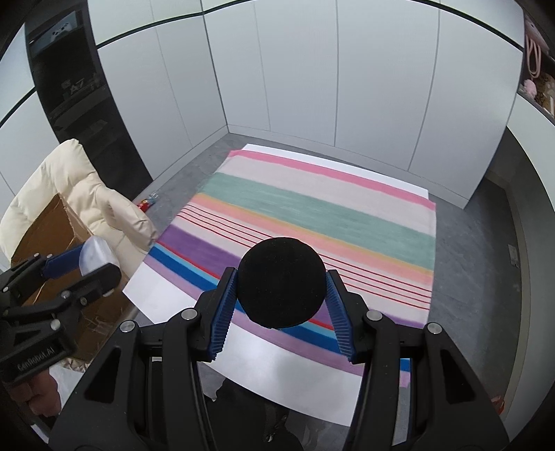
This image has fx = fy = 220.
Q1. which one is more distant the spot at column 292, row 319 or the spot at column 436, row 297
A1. the spot at column 436, row 297

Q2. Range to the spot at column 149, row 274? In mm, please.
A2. 378 mm

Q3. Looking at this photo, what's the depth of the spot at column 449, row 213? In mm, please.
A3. 919 mm

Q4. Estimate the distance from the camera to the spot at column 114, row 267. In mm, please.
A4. 113 mm

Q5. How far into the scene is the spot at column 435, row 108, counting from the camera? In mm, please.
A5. 672 mm

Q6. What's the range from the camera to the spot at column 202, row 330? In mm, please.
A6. 71 mm

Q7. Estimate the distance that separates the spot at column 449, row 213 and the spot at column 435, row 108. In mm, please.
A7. 584 mm

